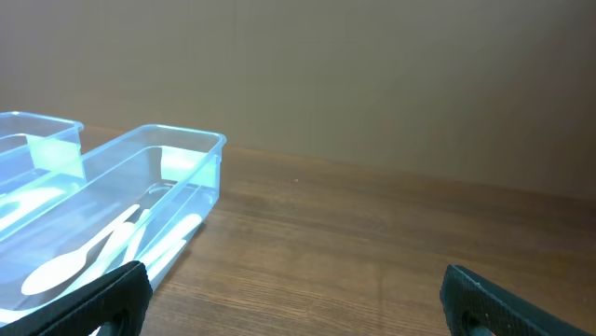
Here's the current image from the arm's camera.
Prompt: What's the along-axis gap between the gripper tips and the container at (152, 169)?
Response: ~13.9 in

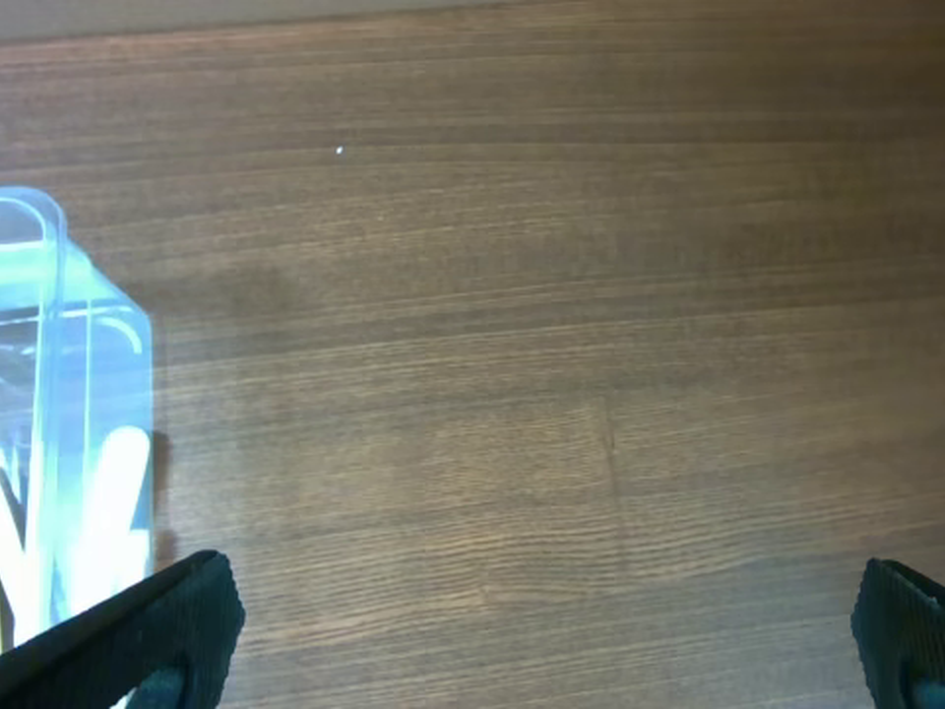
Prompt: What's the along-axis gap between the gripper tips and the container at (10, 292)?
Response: ~9.1 in

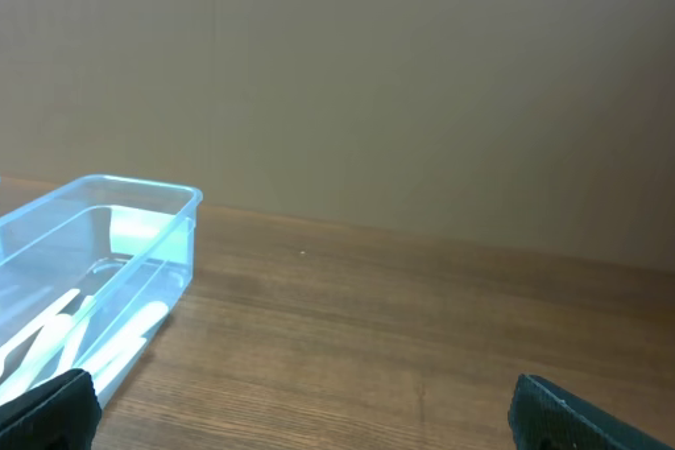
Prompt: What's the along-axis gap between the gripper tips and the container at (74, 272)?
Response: ~12.8 in

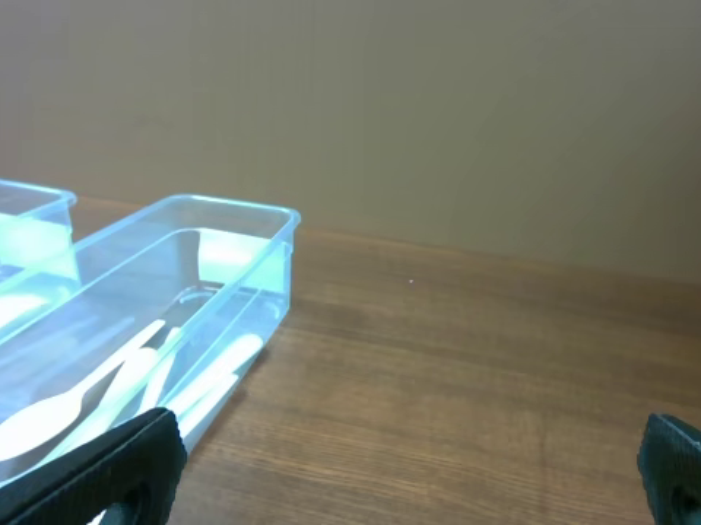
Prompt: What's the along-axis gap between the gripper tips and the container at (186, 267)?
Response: ~13.9 in

